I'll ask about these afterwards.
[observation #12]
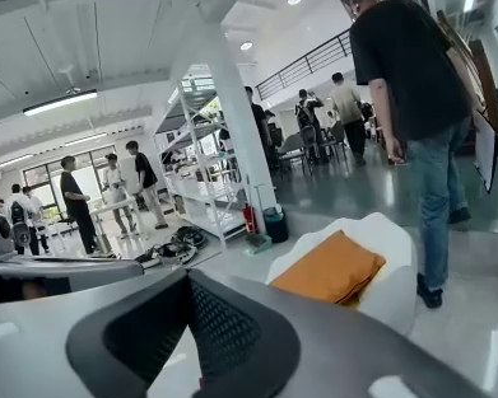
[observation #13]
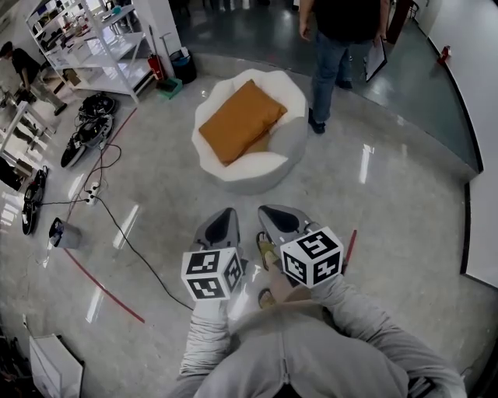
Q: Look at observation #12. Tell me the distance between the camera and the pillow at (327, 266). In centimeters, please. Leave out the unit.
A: 96
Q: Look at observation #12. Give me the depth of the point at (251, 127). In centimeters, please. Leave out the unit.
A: 208
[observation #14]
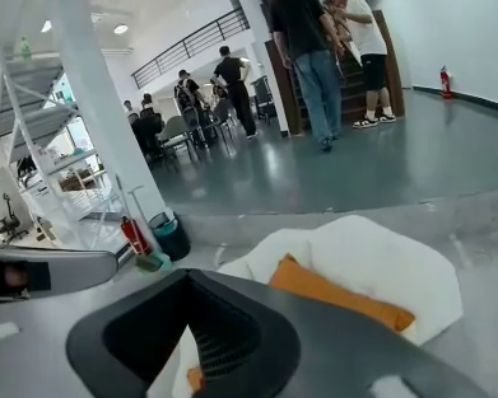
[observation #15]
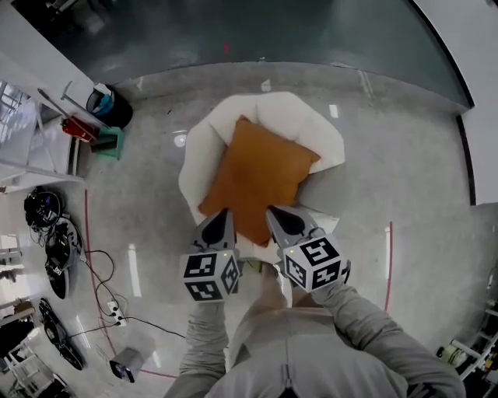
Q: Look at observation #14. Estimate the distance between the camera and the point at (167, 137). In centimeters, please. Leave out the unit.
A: 242
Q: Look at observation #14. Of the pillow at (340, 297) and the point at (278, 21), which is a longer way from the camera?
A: point at (278, 21)
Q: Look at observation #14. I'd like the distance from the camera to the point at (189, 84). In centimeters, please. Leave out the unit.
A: 314
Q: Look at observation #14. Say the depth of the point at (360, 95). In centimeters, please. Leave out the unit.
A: 247
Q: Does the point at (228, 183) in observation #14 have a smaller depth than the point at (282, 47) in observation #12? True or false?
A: True.
